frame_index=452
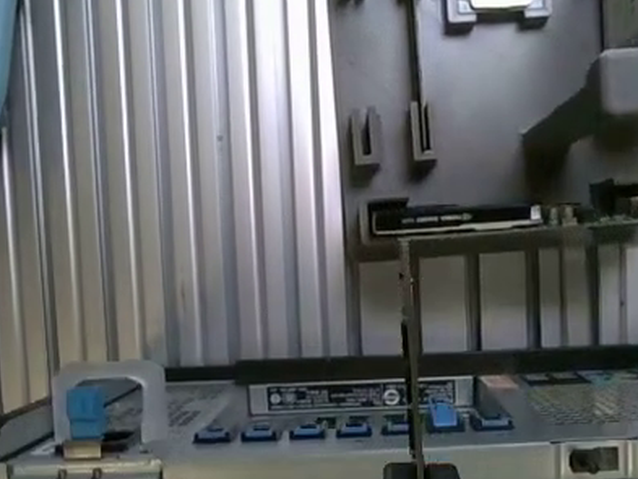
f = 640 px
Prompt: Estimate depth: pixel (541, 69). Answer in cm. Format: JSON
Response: {"value_cm": 40.9}

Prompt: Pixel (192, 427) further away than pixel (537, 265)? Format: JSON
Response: {"value": false}

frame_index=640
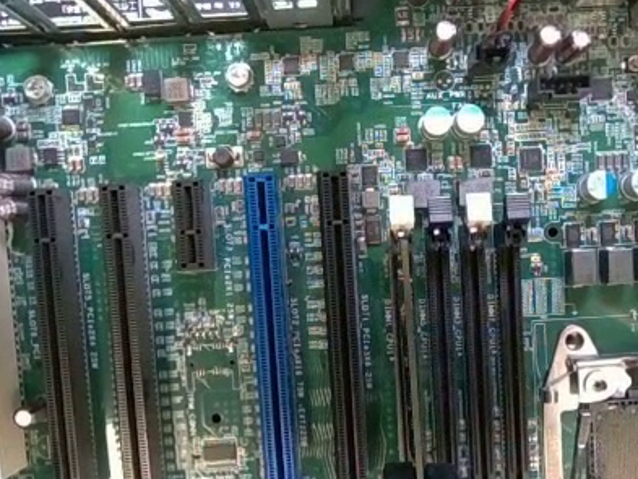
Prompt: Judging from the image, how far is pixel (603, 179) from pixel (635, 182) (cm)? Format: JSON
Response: {"value_cm": 0.9}

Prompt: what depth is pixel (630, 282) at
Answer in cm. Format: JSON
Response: {"value_cm": 17.8}

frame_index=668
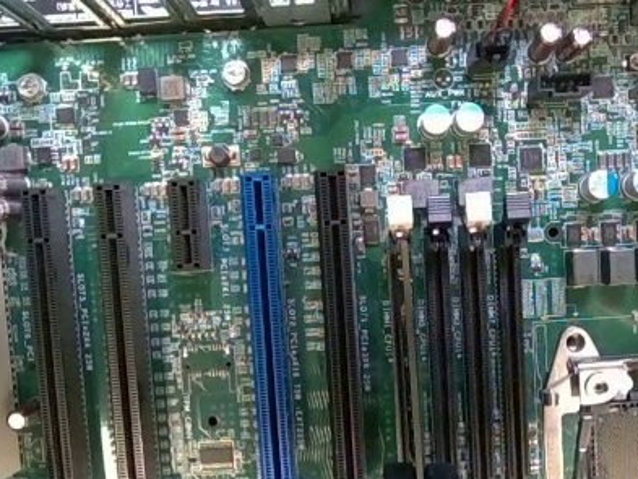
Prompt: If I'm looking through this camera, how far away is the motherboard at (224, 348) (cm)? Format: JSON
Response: {"value_cm": 18.9}

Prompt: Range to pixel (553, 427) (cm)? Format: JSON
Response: {"value_cm": 17.8}

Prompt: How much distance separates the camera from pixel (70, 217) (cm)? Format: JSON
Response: {"value_cm": 19.3}

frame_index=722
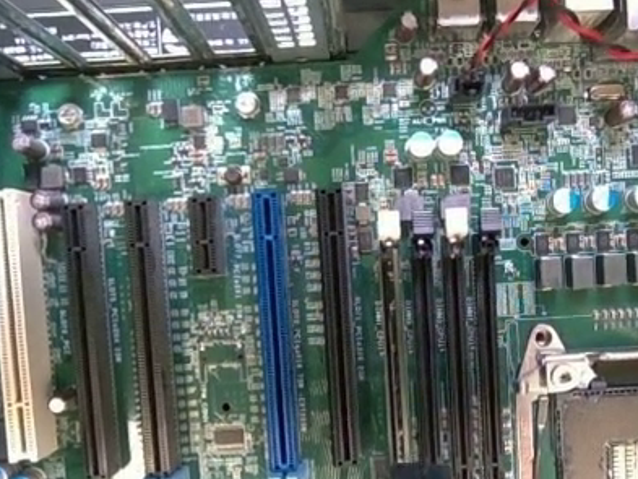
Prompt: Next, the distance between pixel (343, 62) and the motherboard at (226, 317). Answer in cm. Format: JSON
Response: {"value_cm": 9.3}

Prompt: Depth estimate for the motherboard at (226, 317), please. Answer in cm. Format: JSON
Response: {"value_cm": 21.6}

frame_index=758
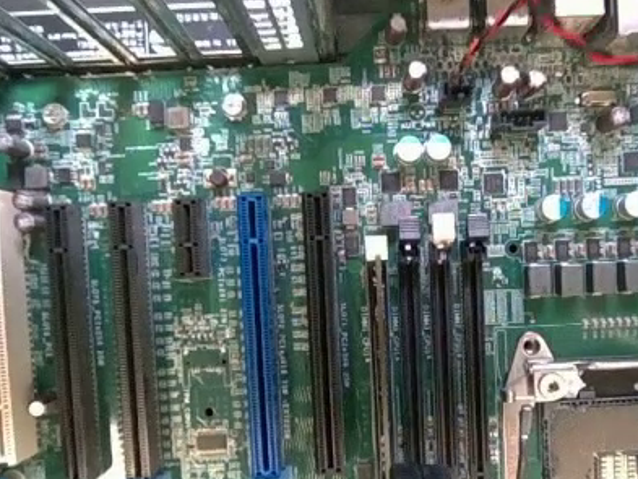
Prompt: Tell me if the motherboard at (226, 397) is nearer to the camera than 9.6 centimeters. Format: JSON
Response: {"value": false}

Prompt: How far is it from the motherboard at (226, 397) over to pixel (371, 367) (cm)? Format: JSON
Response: {"value_cm": 4.9}

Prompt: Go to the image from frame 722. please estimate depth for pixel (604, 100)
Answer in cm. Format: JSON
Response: {"value_cm": 21.0}

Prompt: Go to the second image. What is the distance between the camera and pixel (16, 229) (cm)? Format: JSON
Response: {"value_cm": 19.5}

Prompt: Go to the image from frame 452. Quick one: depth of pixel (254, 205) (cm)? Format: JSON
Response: {"value_cm": 42.7}

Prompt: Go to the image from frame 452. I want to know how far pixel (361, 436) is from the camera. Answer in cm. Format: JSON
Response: {"value_cm": 27.3}

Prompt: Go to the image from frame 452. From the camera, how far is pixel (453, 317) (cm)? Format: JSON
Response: {"value_cm": 41.6}

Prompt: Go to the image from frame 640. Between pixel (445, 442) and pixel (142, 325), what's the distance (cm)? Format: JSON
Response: {"value_cm": 9.6}

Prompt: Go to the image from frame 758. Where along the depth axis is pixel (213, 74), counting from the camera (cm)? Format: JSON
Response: {"value_cm": 21.8}

